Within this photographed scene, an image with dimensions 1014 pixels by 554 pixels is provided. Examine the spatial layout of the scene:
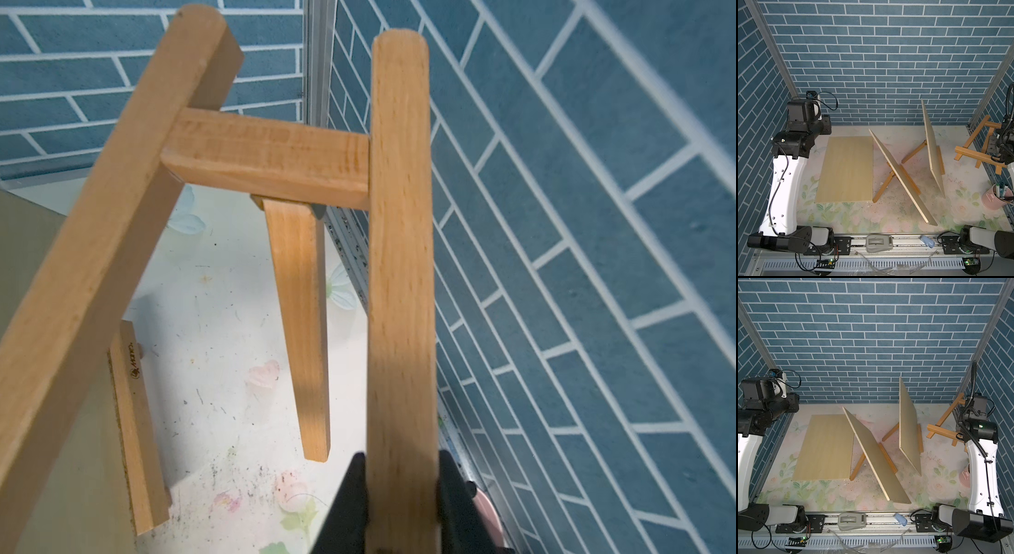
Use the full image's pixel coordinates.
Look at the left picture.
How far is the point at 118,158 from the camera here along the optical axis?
10.3cm

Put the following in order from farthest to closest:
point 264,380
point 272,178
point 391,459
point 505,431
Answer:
point 264,380
point 505,431
point 272,178
point 391,459

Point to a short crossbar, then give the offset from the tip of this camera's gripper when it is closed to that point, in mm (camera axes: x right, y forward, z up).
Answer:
(265, 162), offset (-40, 5, 86)

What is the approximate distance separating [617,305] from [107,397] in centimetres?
44.6

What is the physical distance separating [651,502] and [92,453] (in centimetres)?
45.4

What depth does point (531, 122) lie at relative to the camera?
0.21 metres

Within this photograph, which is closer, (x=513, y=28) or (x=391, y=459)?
(x=391, y=459)

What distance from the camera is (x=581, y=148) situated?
0.601ft

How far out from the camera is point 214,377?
39.9 centimetres

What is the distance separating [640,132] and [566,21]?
2.96 inches

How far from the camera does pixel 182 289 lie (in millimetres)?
436

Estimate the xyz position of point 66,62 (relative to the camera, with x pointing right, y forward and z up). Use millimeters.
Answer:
(-331, 383, 220)

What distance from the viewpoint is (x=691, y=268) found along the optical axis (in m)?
0.15

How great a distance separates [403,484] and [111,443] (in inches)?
14.02

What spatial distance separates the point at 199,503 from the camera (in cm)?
34.6

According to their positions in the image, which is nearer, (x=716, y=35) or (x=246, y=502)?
(x=716, y=35)

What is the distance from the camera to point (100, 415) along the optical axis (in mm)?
309

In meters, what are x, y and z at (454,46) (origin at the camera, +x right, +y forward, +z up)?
(0.072, 0.253, 0.175)
